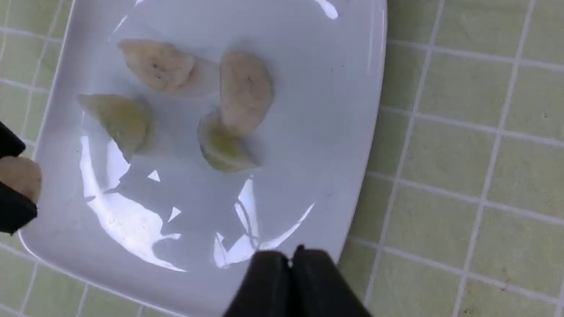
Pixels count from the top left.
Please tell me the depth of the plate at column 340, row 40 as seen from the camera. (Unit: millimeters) 392 mm
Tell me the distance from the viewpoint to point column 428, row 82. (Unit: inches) 14.8 in
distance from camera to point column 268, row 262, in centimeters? 10.9 cm
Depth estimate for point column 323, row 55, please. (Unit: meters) 0.396 m
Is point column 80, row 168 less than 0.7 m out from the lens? yes
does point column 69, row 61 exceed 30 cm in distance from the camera yes
